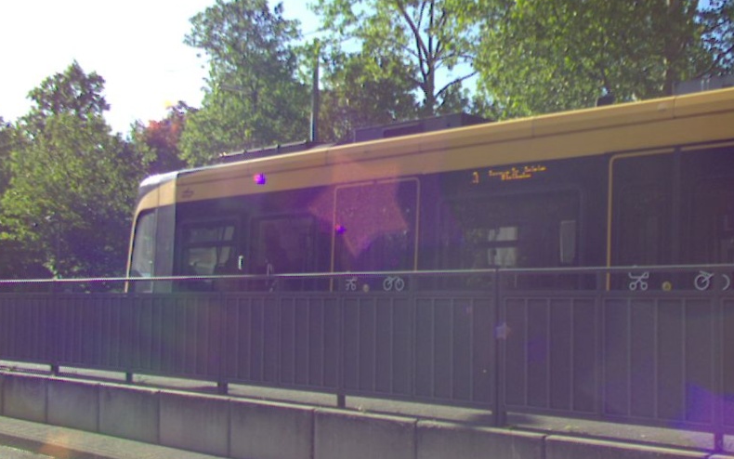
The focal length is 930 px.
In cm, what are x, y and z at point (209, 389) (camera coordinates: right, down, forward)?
(-129, 128, 765)

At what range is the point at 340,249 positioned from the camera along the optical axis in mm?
12918

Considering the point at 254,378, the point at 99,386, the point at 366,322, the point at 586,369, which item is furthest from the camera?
the point at 99,386

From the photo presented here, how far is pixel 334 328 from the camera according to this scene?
6681 millimetres

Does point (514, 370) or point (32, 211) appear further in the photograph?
point (32, 211)

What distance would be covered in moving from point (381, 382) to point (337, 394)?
2.57ft

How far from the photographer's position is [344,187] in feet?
39.9

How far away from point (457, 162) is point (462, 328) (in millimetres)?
5151

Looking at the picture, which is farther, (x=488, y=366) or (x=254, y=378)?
(x=254, y=378)

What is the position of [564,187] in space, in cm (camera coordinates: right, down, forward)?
(208, -43, 964)

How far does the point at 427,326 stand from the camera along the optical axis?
20.0ft

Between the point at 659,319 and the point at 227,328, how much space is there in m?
3.81

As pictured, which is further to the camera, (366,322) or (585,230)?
(585,230)

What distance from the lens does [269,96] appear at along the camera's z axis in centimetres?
4233

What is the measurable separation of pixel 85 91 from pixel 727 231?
68882 mm

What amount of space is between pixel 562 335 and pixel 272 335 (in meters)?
2.62

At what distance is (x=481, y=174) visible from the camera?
1064cm

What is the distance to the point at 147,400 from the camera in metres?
8.02

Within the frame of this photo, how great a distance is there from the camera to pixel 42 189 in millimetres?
51234

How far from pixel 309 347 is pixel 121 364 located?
2545mm

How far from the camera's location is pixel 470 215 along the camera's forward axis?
44.8 ft

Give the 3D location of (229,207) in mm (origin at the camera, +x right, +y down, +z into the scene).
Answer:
(-2015, -305, 13823)

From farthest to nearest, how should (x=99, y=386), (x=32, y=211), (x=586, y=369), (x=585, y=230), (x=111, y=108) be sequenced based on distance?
(x=111, y=108)
(x=32, y=211)
(x=585, y=230)
(x=99, y=386)
(x=586, y=369)
